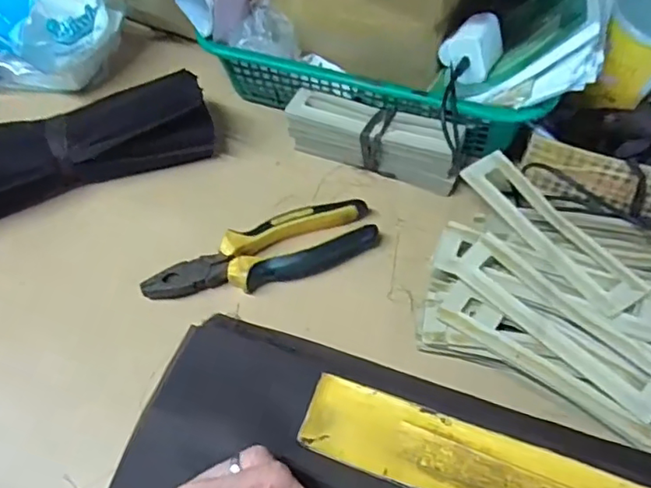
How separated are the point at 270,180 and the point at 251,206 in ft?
0.123

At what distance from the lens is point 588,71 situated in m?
0.452

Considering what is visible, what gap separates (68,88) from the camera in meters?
0.627

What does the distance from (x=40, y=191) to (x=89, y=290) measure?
0.405 ft

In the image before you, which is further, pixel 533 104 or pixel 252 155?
pixel 252 155

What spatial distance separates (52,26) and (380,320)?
432mm

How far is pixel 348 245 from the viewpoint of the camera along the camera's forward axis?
49.4 centimetres

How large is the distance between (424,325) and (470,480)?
0.442 feet

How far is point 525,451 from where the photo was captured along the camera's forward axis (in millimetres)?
329

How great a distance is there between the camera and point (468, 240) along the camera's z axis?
442 millimetres

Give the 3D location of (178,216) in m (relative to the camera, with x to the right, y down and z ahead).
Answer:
(-0.140, -0.026, 0.539)

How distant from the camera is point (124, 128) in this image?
1.781 feet

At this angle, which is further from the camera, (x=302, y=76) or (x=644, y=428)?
(x=302, y=76)

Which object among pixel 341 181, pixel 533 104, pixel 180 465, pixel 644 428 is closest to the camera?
pixel 180 465

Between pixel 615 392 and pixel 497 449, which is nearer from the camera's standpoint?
pixel 497 449

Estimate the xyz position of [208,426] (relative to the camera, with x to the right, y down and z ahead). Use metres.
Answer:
(-0.072, 0.112, 0.342)

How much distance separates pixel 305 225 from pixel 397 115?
0.136 meters

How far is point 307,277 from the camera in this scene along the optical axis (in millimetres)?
477

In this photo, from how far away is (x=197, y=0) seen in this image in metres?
0.545

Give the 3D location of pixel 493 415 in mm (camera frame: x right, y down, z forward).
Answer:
(118, 121, 406)

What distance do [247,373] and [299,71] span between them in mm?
306

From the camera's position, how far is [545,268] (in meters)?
0.431

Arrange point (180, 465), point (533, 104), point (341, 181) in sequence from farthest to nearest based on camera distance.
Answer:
point (341, 181), point (533, 104), point (180, 465)
